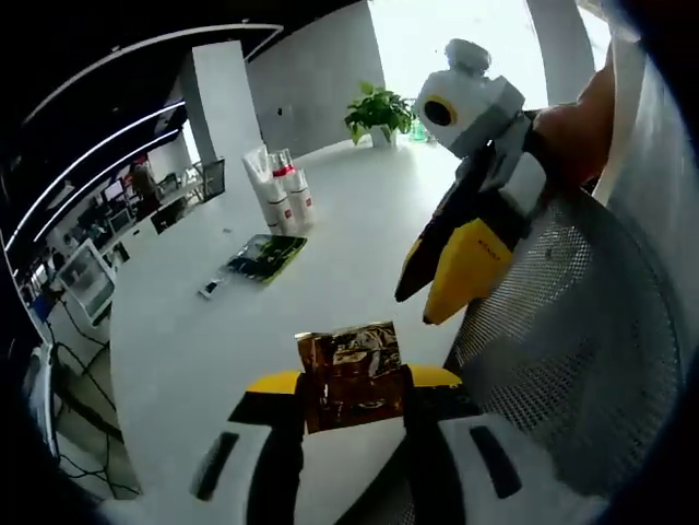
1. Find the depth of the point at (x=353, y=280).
about 12.1 inches
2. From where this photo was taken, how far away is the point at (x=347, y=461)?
about 5.2 inches
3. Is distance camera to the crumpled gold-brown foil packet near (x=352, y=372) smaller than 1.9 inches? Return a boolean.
false
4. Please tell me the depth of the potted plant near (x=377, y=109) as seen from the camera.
about 36.6 inches
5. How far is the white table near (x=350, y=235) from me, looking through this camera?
about 15.8 inches
